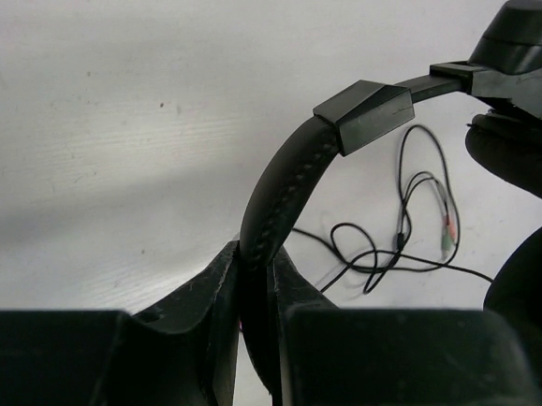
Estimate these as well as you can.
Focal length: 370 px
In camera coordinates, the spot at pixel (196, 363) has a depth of 0.060 m.
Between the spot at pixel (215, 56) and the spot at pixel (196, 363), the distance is 0.300 m.
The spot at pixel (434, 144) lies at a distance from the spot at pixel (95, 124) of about 0.394 m.
